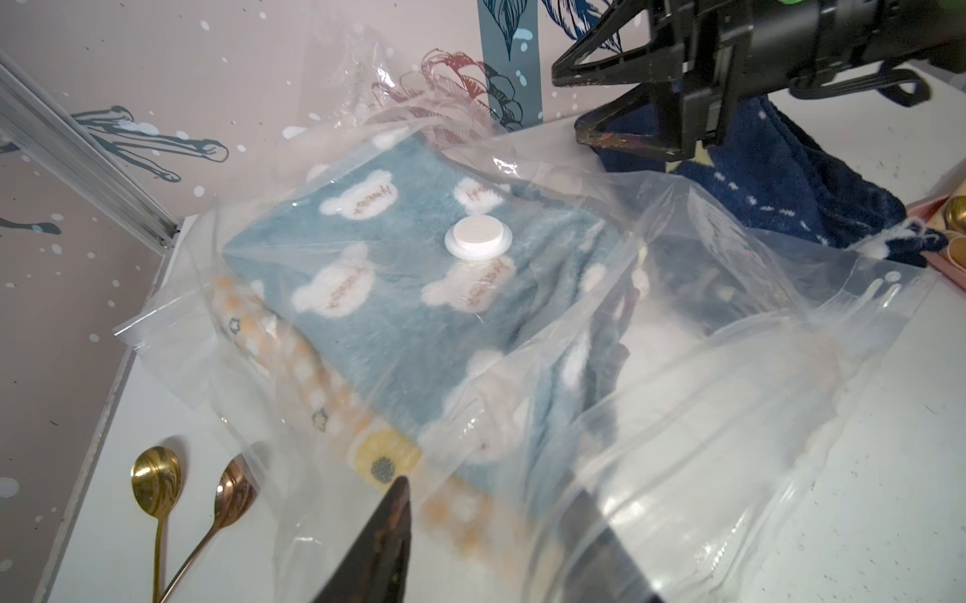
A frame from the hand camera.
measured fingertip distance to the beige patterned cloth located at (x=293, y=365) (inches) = 8
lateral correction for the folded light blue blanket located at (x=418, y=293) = left
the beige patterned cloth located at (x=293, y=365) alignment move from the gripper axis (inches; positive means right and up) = -6, -3
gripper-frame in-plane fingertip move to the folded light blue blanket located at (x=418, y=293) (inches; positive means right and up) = -2, -1
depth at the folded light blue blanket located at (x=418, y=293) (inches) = 10
